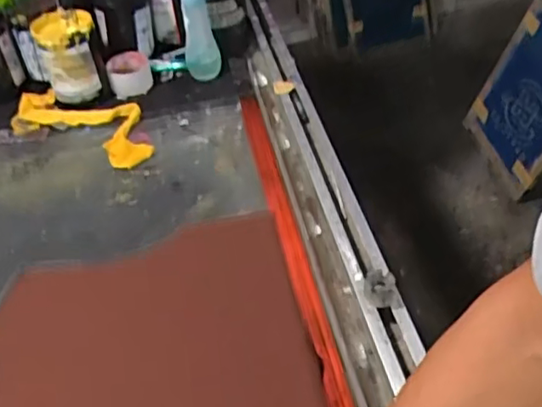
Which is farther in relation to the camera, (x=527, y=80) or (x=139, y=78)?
(x=527, y=80)

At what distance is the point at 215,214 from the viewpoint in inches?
35.92

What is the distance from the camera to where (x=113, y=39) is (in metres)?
1.161

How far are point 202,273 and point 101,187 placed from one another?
0.236 meters

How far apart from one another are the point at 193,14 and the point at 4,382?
2.239 feet

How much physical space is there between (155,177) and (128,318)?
0.258 meters

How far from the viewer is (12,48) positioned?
1.103m

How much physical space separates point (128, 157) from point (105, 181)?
0.061 metres

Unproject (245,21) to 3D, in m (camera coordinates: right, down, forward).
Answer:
(-0.049, -0.350, 1.219)

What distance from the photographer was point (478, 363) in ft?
1.446

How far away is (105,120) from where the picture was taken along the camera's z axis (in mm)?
1096

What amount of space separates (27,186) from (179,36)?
0.463 metres

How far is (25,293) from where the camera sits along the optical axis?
833 mm

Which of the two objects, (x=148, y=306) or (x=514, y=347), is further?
(x=148, y=306)

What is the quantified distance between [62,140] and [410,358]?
0.684 meters

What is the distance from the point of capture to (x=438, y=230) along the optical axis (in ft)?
6.169

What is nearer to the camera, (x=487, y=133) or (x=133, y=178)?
(x=133, y=178)

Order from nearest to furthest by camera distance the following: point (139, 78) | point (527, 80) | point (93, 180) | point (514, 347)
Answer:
1. point (514, 347)
2. point (93, 180)
3. point (139, 78)
4. point (527, 80)

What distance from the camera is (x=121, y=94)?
1159 millimetres

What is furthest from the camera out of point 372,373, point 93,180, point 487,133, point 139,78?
point 487,133

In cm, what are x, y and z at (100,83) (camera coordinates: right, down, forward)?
(-29.1, -20.6, 109.1)

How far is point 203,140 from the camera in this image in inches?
40.84

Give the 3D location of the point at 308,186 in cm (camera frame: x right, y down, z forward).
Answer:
(5.4, -2.4, 90.2)
